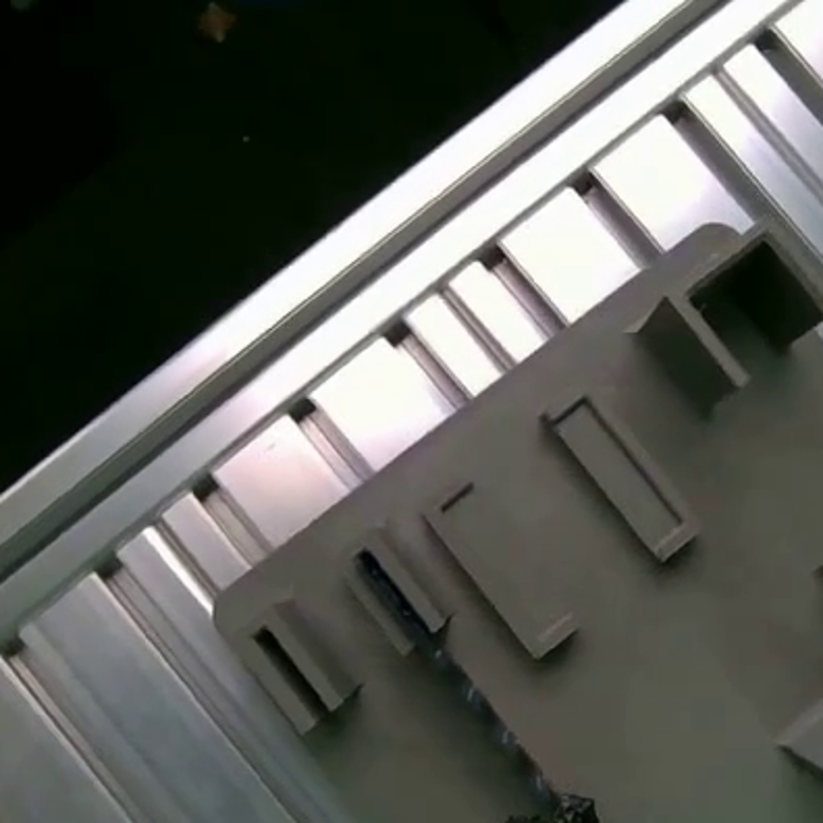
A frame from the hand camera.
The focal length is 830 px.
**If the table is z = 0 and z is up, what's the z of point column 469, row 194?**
approximately 0 in

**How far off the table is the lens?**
approximately 10 in

